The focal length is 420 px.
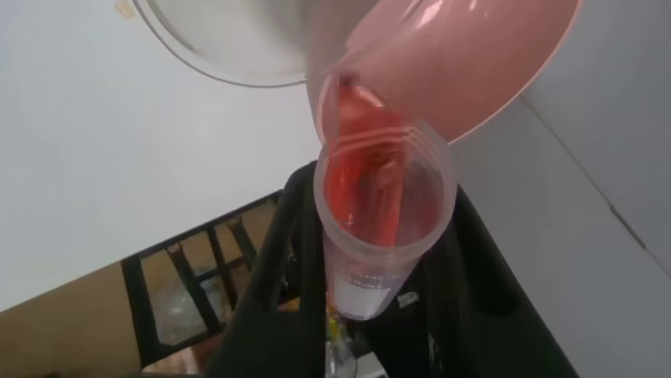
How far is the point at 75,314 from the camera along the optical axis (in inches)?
83.76

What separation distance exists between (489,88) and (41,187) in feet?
0.961

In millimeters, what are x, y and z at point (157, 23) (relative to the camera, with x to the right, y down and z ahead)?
(-87, -81, 206)

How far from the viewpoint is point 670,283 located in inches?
13.17

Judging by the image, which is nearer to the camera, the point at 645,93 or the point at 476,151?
the point at 645,93

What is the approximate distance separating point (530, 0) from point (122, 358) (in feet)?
9.850

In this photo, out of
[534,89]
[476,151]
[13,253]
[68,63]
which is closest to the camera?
[68,63]

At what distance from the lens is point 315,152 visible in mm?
364

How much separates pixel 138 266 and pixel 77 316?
1.655 metres

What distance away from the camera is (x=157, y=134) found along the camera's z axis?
0.267 meters

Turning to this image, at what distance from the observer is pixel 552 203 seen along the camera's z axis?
405 millimetres

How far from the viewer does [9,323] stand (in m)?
2.001

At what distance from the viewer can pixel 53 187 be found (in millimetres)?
267

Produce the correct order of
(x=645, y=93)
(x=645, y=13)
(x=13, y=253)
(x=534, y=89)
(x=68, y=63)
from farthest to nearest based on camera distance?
(x=534, y=89) > (x=13, y=253) > (x=645, y=93) > (x=645, y=13) > (x=68, y=63)

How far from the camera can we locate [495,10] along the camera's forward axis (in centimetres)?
24.8

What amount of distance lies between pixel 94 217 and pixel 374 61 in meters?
0.233

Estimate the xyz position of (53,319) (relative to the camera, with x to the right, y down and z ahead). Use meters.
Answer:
(-1.428, 0.660, 2.081)

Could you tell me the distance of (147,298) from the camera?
0.841m

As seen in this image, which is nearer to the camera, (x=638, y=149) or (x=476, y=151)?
(x=638, y=149)

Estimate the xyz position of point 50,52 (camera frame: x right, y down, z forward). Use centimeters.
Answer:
(-13.3, -6.4, 19.4)

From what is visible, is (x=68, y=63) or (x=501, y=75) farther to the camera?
(x=501, y=75)

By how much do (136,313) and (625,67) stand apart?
0.865 meters

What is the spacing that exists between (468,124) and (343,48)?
0.453 ft
